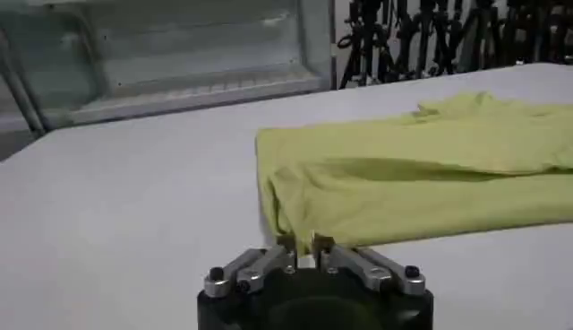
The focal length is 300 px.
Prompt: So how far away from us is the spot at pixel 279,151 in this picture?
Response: Around 413 mm

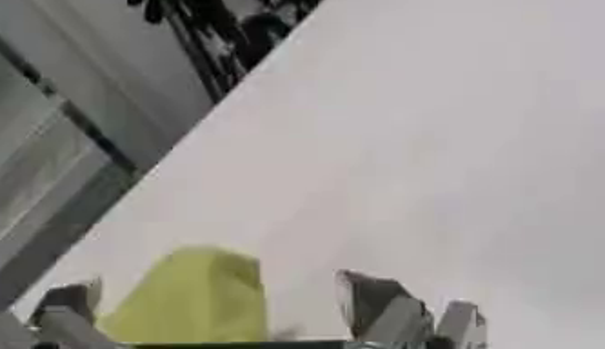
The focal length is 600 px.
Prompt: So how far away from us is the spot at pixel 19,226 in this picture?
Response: Around 902 mm

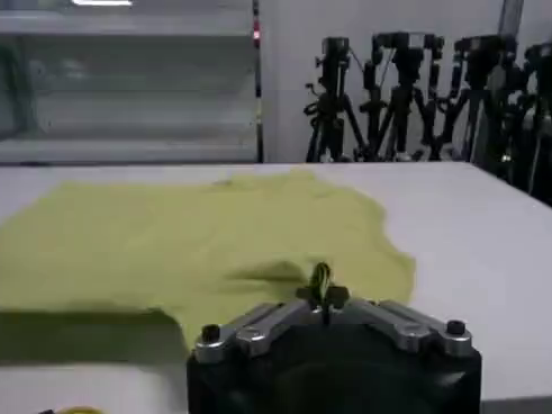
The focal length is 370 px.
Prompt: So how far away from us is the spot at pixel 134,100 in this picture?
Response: Around 1526 mm

